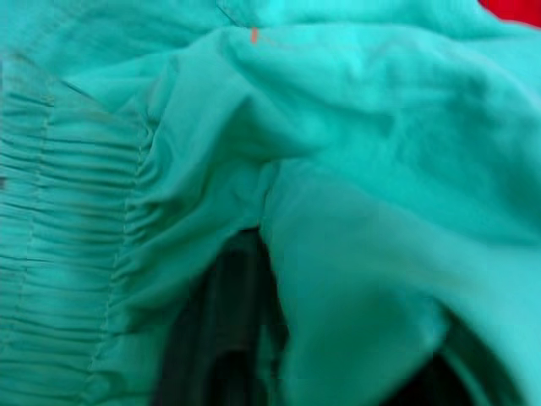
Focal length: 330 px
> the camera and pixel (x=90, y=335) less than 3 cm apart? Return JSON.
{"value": false}
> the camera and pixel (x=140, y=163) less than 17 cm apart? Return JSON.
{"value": true}
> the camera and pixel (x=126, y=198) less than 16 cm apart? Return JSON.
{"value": true}
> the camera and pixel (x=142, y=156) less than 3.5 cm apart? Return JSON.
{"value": false}
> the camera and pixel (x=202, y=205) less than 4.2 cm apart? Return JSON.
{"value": false}
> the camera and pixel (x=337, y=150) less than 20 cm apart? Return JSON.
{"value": true}
